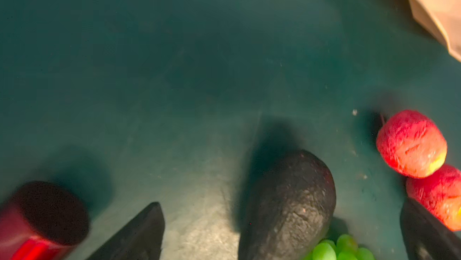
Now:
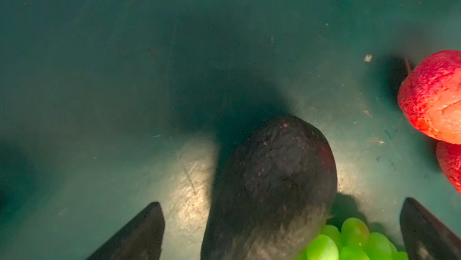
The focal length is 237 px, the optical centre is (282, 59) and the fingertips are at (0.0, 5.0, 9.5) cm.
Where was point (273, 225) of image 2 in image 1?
[295, 220]
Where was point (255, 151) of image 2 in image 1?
[283, 172]
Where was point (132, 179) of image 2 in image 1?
[184, 193]
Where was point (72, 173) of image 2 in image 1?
[142, 187]
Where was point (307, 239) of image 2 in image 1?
[315, 240]
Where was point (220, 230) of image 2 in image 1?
[257, 228]
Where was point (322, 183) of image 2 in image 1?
[327, 196]
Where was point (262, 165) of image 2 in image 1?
[288, 181]
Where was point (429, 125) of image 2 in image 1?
[397, 162]
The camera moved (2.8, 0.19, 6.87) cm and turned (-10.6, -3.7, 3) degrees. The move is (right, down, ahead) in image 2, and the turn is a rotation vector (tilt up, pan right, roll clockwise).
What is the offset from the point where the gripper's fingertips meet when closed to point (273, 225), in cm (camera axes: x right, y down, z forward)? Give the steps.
In image 1: (295, 220)
Lens distortion: small, but non-square pixels can throw off triangulation
Depth by eye ≈ 10.5 cm
Right of the camera ≈ -0.4 cm
Down from the camera ≈ 6.9 cm
From the fingertips = (right, down, depth) − fingertips = (-0.4, 6.9, 10.5) − (0.0, 5.0, 9.5) = (-0.4, 1.9, 1.0) cm
Between the fingers? no
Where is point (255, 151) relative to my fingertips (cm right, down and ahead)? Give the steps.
In image 1: (283, 172)
Lens distortion: small
Corrected for the turn = (283, 172) rotated by (10.6, 3.7, -3) degrees = (302, 122)
Shift in x = 302 − 255 = 47 px
Pixels from centre = 302 − 282 = 20 px
Depth = (focal length × move right − pixels from centre × move ahead) / shift = (237 × 2.8 − 20 × 6.87) / 47 = (663.6 − 137.4) / 47 = 526.2 / 47 = 11.2 cm
Right of the camera ≈ -1.3 cm
Down from the camera ≈ 4.1 cm
From the fingertips = (right, down, depth) − fingertips = (-1.3, 4.1, 11.2) − (0.0, 5.0, 9.5) = (-1.3, -0.9, 1.7) cm
Between the fingers? no
